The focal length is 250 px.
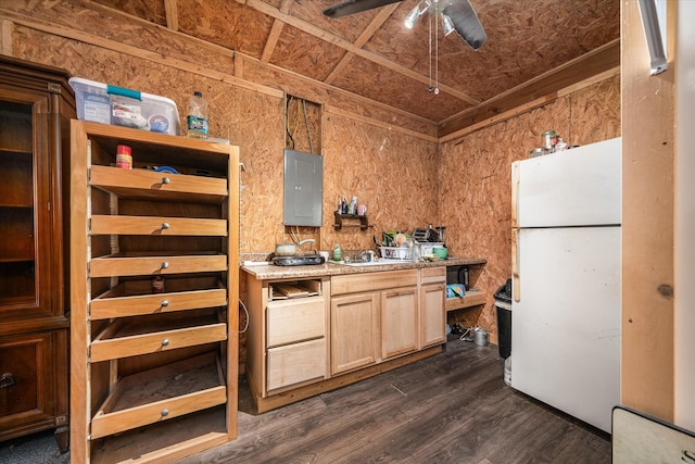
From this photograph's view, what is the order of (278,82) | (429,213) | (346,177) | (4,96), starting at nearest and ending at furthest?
(4,96), (278,82), (346,177), (429,213)

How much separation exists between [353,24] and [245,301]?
2.31m

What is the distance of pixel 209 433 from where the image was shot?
144cm

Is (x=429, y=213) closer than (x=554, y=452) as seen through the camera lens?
No

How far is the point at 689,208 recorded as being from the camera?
64 cm

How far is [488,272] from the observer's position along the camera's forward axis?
284cm

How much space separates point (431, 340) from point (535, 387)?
0.82 metres

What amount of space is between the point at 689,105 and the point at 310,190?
222 centimetres

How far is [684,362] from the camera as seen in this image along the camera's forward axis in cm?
65

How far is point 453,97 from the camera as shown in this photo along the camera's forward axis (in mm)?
2768

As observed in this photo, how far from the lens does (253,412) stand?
167 cm

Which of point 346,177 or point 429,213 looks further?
point 429,213

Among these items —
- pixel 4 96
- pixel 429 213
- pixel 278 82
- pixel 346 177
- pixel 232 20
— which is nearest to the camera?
pixel 4 96

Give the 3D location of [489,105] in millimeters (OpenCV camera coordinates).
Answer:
(1627, -1446, 2838)

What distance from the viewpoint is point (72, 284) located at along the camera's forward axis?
1.14 m

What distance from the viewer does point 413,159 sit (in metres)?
3.21

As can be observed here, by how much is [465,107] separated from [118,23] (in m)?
3.28

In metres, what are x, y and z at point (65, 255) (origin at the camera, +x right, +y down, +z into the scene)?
(-1.55, 0.13, 1.36)

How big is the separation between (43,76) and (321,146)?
1.83 metres

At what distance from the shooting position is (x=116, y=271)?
1.21 metres

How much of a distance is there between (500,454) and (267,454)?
49.5 inches

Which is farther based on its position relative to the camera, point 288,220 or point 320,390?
point 288,220

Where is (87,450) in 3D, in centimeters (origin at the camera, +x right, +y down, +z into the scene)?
(-123, 103, 117)
